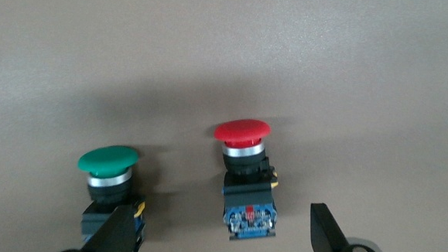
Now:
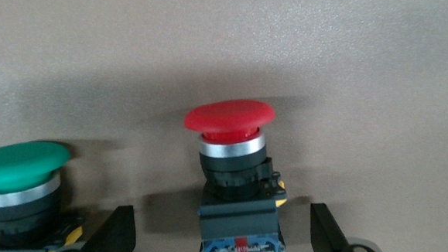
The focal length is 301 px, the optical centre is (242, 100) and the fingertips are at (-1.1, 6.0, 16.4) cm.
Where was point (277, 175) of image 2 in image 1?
[272, 168]
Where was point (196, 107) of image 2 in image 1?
[220, 123]
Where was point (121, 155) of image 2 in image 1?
[169, 156]
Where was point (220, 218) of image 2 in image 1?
[236, 194]
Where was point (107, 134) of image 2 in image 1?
[160, 141]
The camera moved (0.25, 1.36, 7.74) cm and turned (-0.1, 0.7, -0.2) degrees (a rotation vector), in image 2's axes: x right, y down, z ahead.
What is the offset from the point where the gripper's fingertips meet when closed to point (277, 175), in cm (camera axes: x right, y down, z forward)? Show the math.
In image 1: (272, 168)
Lens distortion: small
Corrected for the turn = (272, 168) rotated by (0.1, -0.7, 0.2) degrees = (268, 167)
Shift in x = 268 - 277 = -9 px, too small to triangulate
Estimated depth ≈ 14.6 cm
Right of the camera = (x - centre x) × depth / focal length = (277 - 242) × 14.6 / 301 = 1.7 cm
Down from the camera = (y - centre y) × depth / focal length = (175 - 100) × 14.6 / 301 = 3.6 cm
Offset = (right, down, depth) - fingertips = (1.7, 3.6, 14.6) - (-1.1, 6.0, 16.4) = (2.8, -2.4, -1.8) cm
Between the fingers? no
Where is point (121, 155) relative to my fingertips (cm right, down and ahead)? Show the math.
In image 1: (169, 156)
Lens distortion: small
Corrected for the turn = (169, 156) rotated by (0.1, -0.7, 0.2) degrees = (165, 155)
Shift in x = 165 - 121 = 44 px
Pixels from centre = 165 - 242 = -77 px
Depth = (focal length × move right - pixels from centre × move ahead) / shift = (301 × 0.25 - (-77) × 7.74) / 44 = (75.25 - (-595.98)) / 44 = 671.23 / 44 = 15.3 cm
Right of the camera = (x - centre x) × depth / focal length = (121 - 242) × 15.3 / 301 = -6.2 cm
Down from the camera = (y - centre y) × depth / focal length = (155 - 100) × 15.3 / 301 = 2.8 cm
Offset = (right, down, depth) - fingertips = (-6.2, 2.8, 15.3) - (-1.1, 6.0, 16.4) = (-5.1, -3.2, -1.1) cm
Between the fingers? no
